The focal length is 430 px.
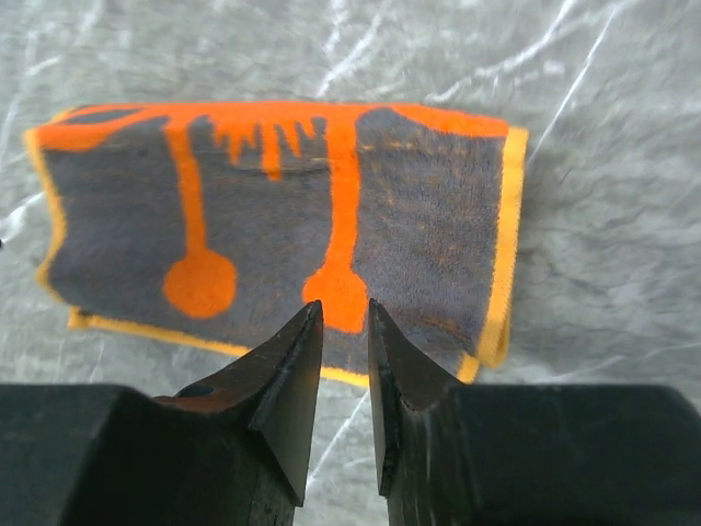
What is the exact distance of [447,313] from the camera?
18.8cm

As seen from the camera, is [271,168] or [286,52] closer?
[271,168]

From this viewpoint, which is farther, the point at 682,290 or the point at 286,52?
the point at 286,52

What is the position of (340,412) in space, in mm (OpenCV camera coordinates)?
(-10, 83, 234)

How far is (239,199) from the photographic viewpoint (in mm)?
216

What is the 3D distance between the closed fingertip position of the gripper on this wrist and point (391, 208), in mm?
63

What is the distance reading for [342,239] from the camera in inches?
8.06

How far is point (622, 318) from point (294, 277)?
15.4cm

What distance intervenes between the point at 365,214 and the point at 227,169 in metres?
0.073

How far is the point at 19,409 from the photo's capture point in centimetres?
3.3

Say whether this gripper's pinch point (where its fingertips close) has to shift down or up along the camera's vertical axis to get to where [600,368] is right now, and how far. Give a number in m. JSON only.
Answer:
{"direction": "down", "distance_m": 0.031}

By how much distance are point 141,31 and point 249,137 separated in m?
0.116

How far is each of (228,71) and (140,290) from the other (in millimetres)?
131

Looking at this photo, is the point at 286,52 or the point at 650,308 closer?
the point at 650,308

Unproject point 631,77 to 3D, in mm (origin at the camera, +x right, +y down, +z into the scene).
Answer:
(117, -79, 184)

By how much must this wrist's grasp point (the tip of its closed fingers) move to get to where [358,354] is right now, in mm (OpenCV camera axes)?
(5, 28, 63)

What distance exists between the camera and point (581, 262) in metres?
0.196

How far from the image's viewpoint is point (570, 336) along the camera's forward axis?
20.0 cm

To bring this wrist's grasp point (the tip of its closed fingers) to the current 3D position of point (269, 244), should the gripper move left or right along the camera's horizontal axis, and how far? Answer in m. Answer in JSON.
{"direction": "left", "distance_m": 0.039}

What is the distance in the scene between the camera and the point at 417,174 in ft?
0.601

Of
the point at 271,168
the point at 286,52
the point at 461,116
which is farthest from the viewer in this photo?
the point at 286,52

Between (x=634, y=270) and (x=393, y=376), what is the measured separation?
157 mm

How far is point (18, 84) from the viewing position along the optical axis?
27.5 centimetres

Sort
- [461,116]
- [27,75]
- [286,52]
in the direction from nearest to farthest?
[461,116] < [286,52] < [27,75]

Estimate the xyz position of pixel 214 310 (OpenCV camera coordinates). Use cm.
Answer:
(-7.7, 2.6, 22.9)

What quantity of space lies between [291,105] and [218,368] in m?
0.154

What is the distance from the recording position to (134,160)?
0.721 feet
